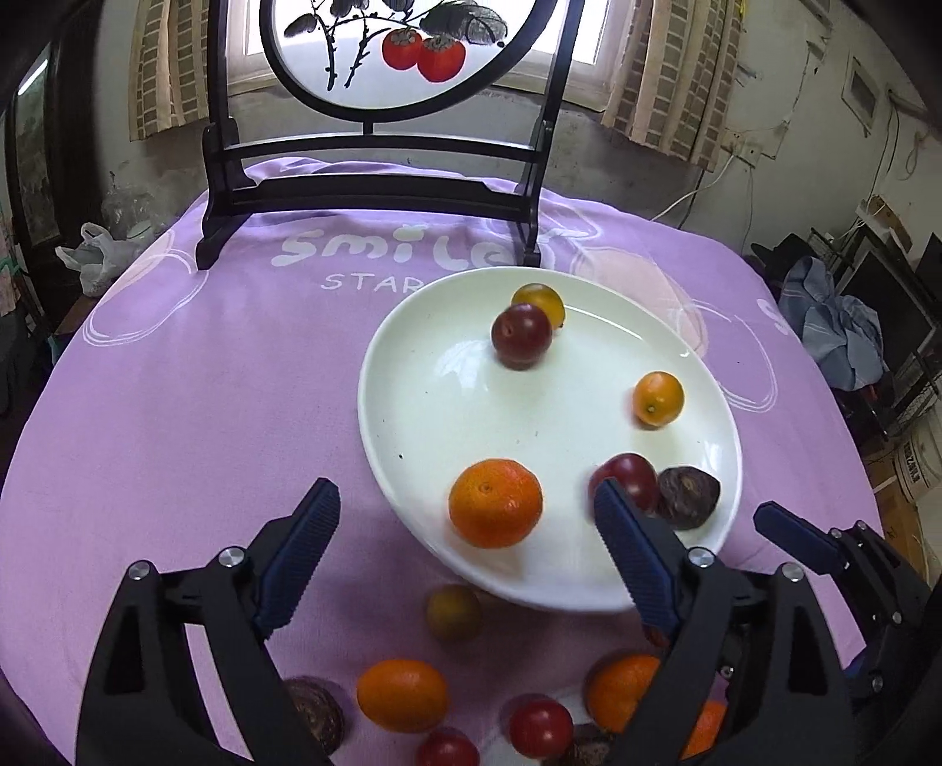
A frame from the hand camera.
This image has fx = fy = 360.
Input: With a dark bar growing down from the image's top, would the small yellow-orange fruit near (x=539, y=301) stay uncovered longer than the tangerine near (x=494, y=502)?
Output: no
Input: Moving sideways at a steady speed, the kumquat-looking fruit near (x=657, y=398) would exit the picture quickest by heading which way, left or right?
Output: right
